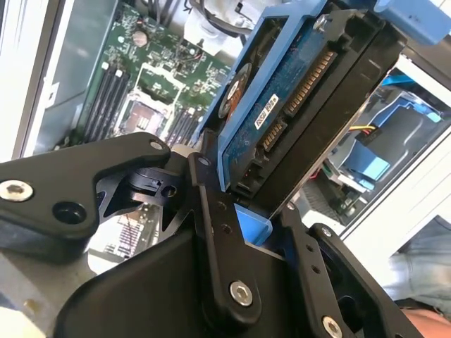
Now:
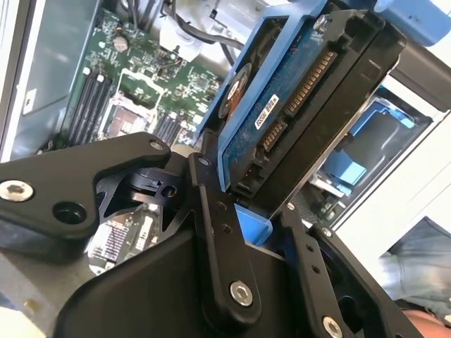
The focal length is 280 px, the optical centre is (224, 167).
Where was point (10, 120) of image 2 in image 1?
[36, 113]
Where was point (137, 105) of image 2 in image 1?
[155, 101]
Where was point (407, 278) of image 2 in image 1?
[416, 277]
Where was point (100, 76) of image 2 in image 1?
[118, 71]
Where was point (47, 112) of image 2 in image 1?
[65, 107]
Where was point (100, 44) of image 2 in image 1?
[119, 38]
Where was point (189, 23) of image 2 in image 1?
[216, 16]
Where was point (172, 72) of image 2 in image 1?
[191, 67]
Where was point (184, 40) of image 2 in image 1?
[209, 33]
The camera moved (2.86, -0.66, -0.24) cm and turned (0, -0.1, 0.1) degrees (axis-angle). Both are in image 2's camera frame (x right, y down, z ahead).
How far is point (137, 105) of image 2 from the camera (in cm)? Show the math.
Match in image 1: (155, 101)
Lens distortion: small
Corrected for the turn = (155, 101) rotated by (0, 0.1, -0.1) degrees = (155, 101)
Disparity in x = 155 - 137 = 18 px
Pixels from centre = 155 - 224 = -69 px
Depth = (focal length * move right - pixels from centre * move ahead) / disparity = (280 * 2.86 - (-69) * (-0.24)) / 18 = (800.8 - 16.56) / 18 = 784.24 / 18 = 43.6 cm
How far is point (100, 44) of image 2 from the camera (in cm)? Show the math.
Match in image 1: (119, 38)
Lens distortion: small
Corrected for the turn = (119, 38) rotated by (0, 0.1, -0.1) degrees = (119, 38)
Disparity in x = 119 - 100 = 19 px
Pixels from centre = 119 - 224 = -105 px
Depth = (focal length * move right - pixels from centre * move ahead) / disparity = (280 * 2.86 - (-105) * (-0.24)) / 19 = (800.8 - 25.2) / 19 = 775.6 / 19 = 40.8 cm
